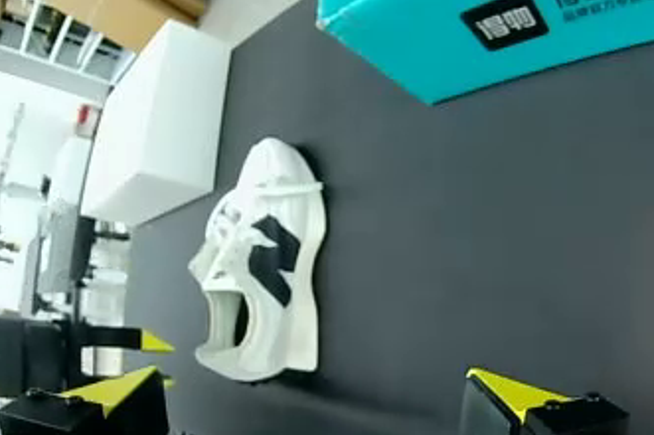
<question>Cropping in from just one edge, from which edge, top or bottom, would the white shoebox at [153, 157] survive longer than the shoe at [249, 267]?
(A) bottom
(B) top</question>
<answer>(A) bottom</answer>
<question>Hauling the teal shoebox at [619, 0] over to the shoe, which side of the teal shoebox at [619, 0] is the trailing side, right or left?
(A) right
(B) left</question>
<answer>(A) right</answer>
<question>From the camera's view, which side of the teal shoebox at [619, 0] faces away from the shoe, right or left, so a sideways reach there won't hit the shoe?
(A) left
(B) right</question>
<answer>(B) right</answer>
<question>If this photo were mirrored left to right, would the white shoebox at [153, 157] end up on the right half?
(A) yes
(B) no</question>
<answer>(A) yes</answer>
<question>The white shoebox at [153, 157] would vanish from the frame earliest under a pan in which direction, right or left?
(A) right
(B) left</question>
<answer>(A) right</answer>
